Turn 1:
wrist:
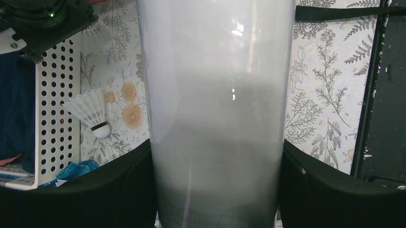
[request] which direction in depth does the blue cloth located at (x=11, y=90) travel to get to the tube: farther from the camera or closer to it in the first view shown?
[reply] closer
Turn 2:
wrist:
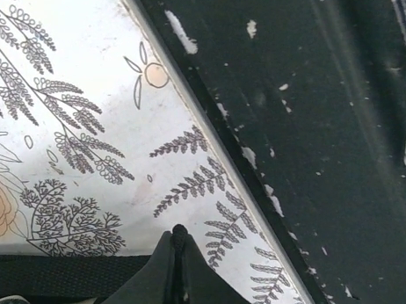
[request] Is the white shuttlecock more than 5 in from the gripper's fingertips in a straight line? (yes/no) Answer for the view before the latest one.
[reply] yes
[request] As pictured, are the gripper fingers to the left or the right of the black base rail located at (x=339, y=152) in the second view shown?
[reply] left
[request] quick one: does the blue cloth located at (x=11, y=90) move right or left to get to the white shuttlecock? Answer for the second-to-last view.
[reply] right
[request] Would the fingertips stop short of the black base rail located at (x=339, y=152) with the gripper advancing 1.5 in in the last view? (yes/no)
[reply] no
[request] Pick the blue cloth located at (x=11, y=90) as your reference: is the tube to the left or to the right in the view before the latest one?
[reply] right
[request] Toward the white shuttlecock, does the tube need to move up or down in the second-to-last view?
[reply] down
